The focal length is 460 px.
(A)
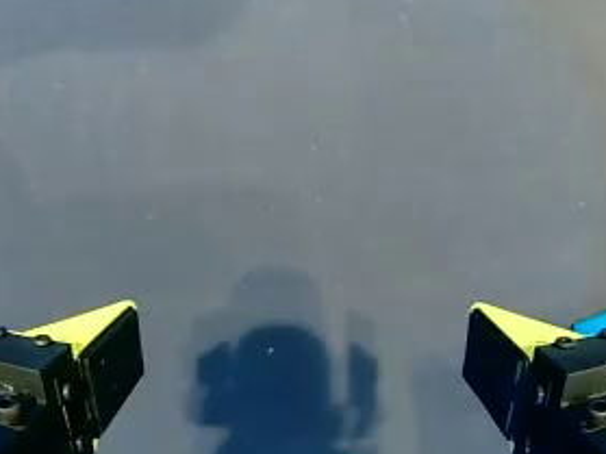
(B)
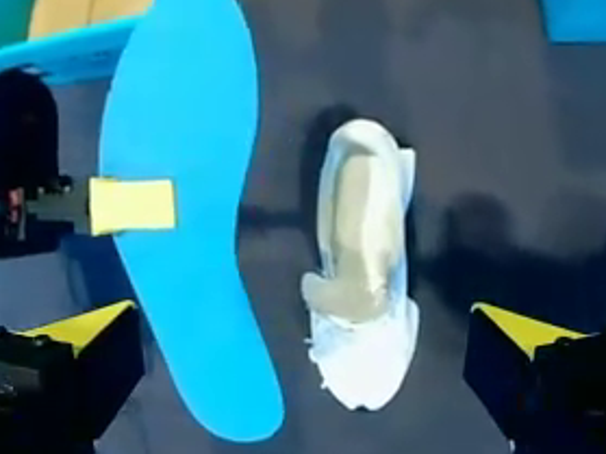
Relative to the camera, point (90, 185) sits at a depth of 0.198 meters.
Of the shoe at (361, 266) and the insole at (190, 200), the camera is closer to the insole.
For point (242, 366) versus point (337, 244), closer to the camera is point (242, 366).
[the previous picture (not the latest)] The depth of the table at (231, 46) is 0.361 meters.
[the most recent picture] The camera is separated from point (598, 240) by 0.429 meters.
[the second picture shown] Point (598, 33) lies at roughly 0.394 meters from the camera.
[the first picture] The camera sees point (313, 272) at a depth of 0.334 meters.
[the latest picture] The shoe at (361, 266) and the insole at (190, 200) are 0.218 meters apart.
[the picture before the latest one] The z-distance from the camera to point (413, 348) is 0.328 meters.
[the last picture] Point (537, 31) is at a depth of 0.440 meters.
